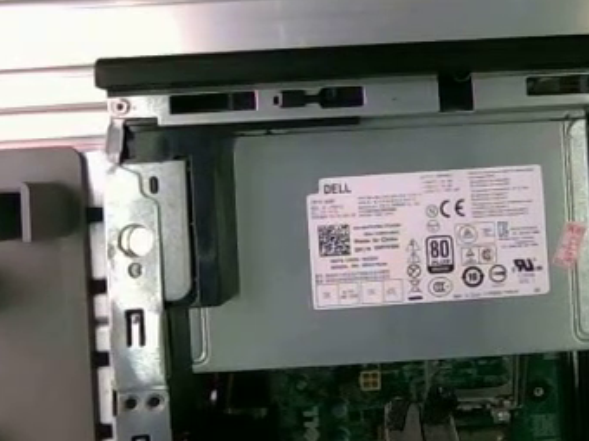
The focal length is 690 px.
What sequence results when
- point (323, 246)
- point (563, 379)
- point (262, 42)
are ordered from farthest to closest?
point (262, 42) > point (563, 379) > point (323, 246)

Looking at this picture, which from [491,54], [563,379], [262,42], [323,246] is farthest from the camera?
[262,42]

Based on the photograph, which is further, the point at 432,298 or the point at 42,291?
the point at 42,291

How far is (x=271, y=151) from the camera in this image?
22.5 centimetres

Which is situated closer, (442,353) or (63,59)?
(442,353)

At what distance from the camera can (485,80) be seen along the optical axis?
0.684 ft

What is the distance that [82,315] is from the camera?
0.397 m

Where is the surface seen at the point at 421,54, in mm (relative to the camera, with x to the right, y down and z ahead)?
(40, -52, 208)

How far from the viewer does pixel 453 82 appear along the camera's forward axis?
21.0 cm

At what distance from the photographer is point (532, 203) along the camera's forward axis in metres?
0.218

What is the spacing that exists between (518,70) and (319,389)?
0.725 feet

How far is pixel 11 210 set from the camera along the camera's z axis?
37.9cm

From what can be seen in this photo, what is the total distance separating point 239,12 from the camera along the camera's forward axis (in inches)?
15.10

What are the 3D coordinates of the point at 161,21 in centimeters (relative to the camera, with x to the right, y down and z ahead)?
(-7.4, -11.2, 38.8)

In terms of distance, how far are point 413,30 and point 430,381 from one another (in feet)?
0.629

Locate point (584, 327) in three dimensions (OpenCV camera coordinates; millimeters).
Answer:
(95, 35, 219)

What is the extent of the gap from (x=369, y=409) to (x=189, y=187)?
0.199 m

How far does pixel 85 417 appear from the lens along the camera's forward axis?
39.9 cm

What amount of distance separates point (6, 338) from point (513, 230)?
0.976 feet

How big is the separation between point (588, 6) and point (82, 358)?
13.53 inches

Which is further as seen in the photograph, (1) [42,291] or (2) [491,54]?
(1) [42,291]

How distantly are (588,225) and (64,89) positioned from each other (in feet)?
0.974

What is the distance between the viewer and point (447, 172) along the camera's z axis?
0.722 ft
